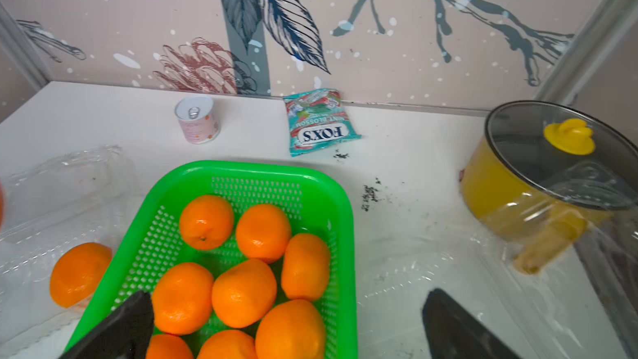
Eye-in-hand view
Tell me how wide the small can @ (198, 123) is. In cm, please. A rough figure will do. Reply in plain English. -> In reality, the small can @ (198, 123) is 7 cm wide.
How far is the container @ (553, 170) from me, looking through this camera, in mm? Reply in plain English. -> The container @ (553, 170) appears at a camera distance of 323 mm.
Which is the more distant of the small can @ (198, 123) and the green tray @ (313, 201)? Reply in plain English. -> Measured from the camera, the farther of the small can @ (198, 123) and the green tray @ (313, 201) is the small can.
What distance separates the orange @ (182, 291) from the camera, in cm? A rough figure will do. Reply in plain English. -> The z-distance from the camera to the orange @ (182, 291) is 32 cm.
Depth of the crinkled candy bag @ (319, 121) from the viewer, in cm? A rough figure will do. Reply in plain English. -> The distance between the lens and the crinkled candy bag @ (319, 121) is 54 cm.
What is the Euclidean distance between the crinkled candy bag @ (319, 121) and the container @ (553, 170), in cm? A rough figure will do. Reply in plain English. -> A string stretched from the crinkled candy bag @ (319, 121) to the container @ (553, 170) would measure 34 cm.
